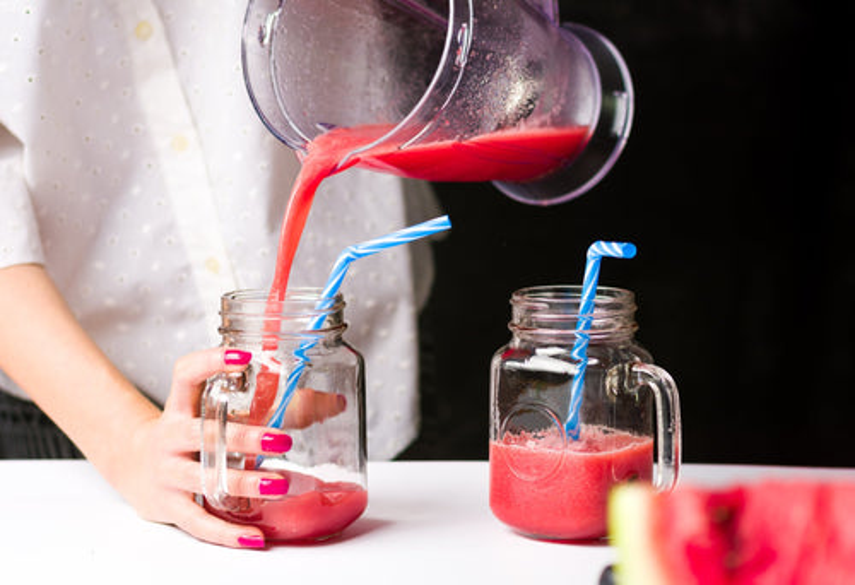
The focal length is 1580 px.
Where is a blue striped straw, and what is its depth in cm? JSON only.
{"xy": [336, 286], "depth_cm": 84.4}
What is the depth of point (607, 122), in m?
0.992
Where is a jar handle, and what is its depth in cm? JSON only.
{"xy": [218, 435], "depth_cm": 81.0}
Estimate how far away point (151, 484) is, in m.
0.854
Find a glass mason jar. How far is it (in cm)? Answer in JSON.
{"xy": [604, 428], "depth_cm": 82.2}
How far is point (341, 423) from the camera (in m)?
0.844
